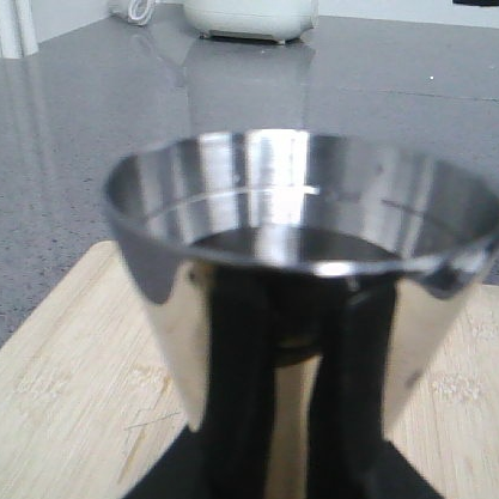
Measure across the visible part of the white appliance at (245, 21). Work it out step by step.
True span ≈ 19.9 cm
Edge pixels: (189, 21), (316, 21)
Span in the image = 316 − 189 = 127 px
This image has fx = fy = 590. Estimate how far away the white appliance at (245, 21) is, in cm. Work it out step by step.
Depth = focal length × true span ÷ span in the image = 590 × 19.9 ÷ 127 = 92.4 cm
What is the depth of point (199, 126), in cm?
56.5
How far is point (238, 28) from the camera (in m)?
0.90
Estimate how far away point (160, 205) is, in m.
0.09
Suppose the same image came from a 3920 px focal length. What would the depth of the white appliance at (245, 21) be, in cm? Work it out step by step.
Depth = focal length × true span ÷ span in the image = 3920 × 19.9 ÷ 127 = 614.2 cm
